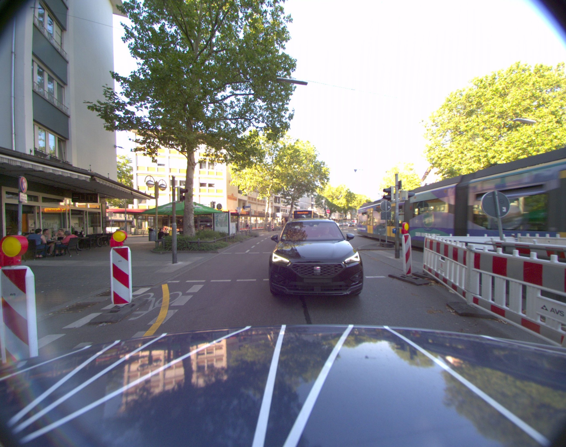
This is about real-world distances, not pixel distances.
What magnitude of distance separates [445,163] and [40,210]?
135ft

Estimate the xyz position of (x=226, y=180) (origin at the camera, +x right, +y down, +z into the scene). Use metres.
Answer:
(-9.39, -7.34, 32.20)

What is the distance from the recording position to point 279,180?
32663 millimetres

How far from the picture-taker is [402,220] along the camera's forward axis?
1126cm

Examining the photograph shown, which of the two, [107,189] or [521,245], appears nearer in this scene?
[521,245]

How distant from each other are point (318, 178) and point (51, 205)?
3746cm

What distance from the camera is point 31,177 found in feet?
27.0

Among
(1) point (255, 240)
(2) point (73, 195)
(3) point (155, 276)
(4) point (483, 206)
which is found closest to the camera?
(4) point (483, 206)

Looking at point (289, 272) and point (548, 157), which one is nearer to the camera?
point (289, 272)

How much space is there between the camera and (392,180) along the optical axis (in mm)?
53360

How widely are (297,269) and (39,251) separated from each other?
37.2ft

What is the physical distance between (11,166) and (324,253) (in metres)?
9.60

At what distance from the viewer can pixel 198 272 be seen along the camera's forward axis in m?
6.92

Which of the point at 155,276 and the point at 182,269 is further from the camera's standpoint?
the point at 182,269

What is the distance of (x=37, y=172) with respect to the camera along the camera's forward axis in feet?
21.8

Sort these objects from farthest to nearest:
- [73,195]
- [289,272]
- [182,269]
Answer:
[73,195] > [182,269] > [289,272]

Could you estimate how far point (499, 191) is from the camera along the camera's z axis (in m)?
5.97

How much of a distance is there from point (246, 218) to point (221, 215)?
992 inches

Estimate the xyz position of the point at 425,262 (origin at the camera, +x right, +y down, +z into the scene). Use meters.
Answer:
(3.55, 0.94, 5.00)

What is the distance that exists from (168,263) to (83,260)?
160 inches

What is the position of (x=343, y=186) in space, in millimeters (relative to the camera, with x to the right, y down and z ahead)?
(23253, -15491, 77641)

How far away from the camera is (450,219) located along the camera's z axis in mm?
7779

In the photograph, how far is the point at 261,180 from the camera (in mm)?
27902
